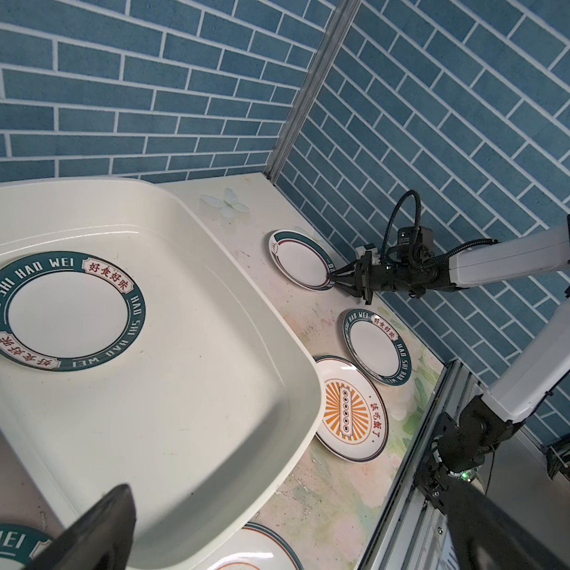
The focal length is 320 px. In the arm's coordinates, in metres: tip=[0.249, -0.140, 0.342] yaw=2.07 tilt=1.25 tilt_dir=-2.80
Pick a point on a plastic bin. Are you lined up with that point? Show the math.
Plastic bin: at (289, 355)
Going straight down, the gripper lands: below the image
Offset right in the image ≈ 0.136 m
Offset up in the image ≈ 0.257 m
Image right, in the arm's axes = (cos(yaw), sin(yaw)) = (cos(2.07), sin(2.07)) = (-0.479, 0.878)
Image up, in the arm's axes = (-sin(yaw), cos(yaw)) = (-0.878, -0.479)
Move = offset right · image right + offset up · image up = 0.136 · (-0.479, 0.878) + 0.257 · (-0.878, -0.479) = (-0.291, -0.004) m
New position = tip + move = (0.249, -0.140) + (-0.291, -0.004) = (-0.042, -0.144) m
Distance to move = √((-0.291)² + (-0.004)²) = 0.291 m
Lined up (within 0.02 m)? 0.291 ≥ 0.02, so no
